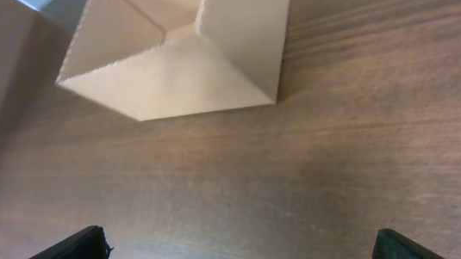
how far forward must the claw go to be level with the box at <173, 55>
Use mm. About 120 mm, forward only.
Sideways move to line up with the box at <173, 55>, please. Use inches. It's 1.8 in left.
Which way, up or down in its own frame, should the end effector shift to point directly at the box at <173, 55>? Shift up.
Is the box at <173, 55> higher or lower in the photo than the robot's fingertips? In the photo, the box at <173, 55> appears higher than the robot's fingertips.
